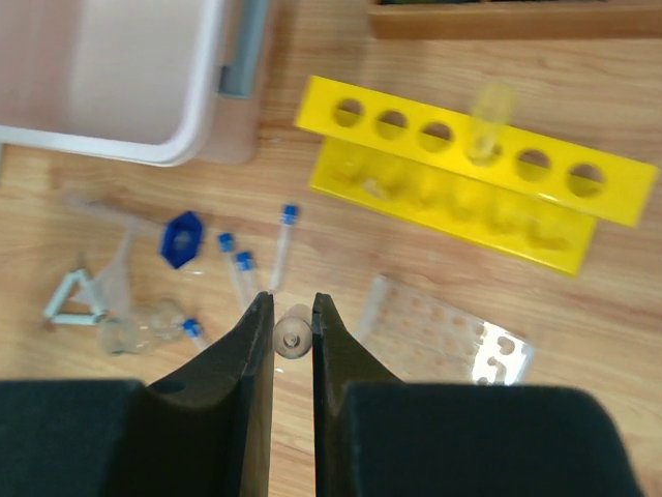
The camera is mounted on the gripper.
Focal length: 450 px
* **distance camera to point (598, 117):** 14.1 in
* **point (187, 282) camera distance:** 17.5 in
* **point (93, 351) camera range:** 18.6 in
